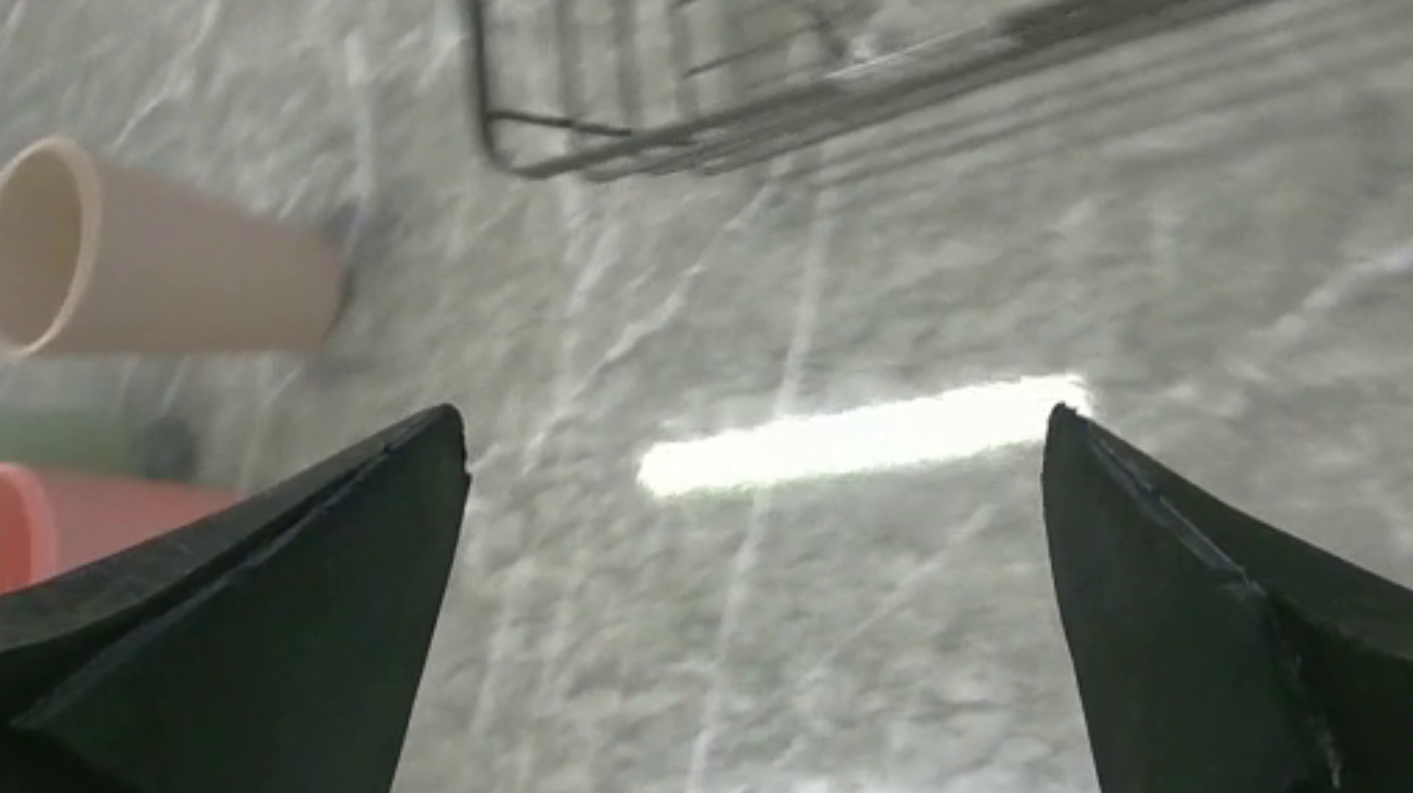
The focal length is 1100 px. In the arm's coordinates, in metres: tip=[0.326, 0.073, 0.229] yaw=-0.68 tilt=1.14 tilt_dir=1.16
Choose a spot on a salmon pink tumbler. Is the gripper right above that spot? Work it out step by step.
Salmon pink tumbler: at (1, 543)
Going straight down, the gripper lands at: (1137, 480)
Gap right in the image: about -0.429 m
Gap up in the image: about -0.027 m
Image right, in the arm's axes = (cos(yaw), sin(yaw)) = (cos(-0.68), sin(-0.68)) = (0.778, -0.629)
Image up, in the arm's axes = (-sin(yaw), cos(yaw)) = (0.629, 0.778)
Move = gap right * image right + gap up * image up = -0.429 * (0.778, -0.629) + (-0.027) * (0.629, 0.778) = (-0.351, 0.249) m
New position = tip + move = (0.326, 0.073) + (-0.351, 0.249) = (-0.025, 0.322) m
Length of the move = sqrt((-0.351)^2 + 0.249^2) = 0.430 m
Lined up (within 0.02 m)? 0.430 >= 0.02, so no
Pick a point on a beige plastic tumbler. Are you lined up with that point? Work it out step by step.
Beige plastic tumbler: at (101, 257)
Going straight down, the gripper lands at: (1137, 480)
Gap right in the image: about -0.347 m
Gap up in the image: about 0.082 m
Image right, in the arm's axes = (cos(yaw), sin(yaw)) = (cos(-0.68), sin(-0.68)) = (0.778, -0.629)
Image up, in the arm's axes = (-sin(yaw), cos(yaw)) = (0.629, 0.778)
Move = gap right * image right + gap up * image up = -0.347 * (0.778, -0.629) + 0.082 * (0.629, 0.778) = (-0.218, 0.282) m
New position = tip + move = (0.326, 0.073) + (-0.218, 0.282) = (0.108, 0.355) m
Length of the move = sqrt((-0.218)^2 + 0.282^2) = 0.356 m
Lined up (within 0.02 m)? 0.356 >= 0.02, so no
